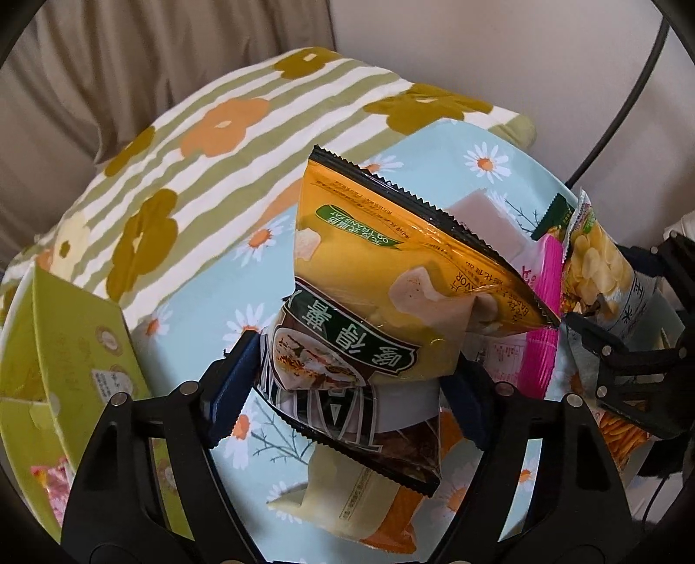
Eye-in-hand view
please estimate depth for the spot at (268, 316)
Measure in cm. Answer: 20.6 cm.
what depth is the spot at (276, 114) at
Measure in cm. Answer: 62.3 cm.
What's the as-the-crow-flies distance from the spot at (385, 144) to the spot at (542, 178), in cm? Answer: 30.5 cm.
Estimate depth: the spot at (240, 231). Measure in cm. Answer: 45.4 cm.
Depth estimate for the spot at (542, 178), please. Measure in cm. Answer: 21.1 cm.
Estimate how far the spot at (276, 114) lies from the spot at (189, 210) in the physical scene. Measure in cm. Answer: 34.3 cm.
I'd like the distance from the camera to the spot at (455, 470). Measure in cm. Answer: 13.9 cm.
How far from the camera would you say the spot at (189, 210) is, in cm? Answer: 51.6 cm.
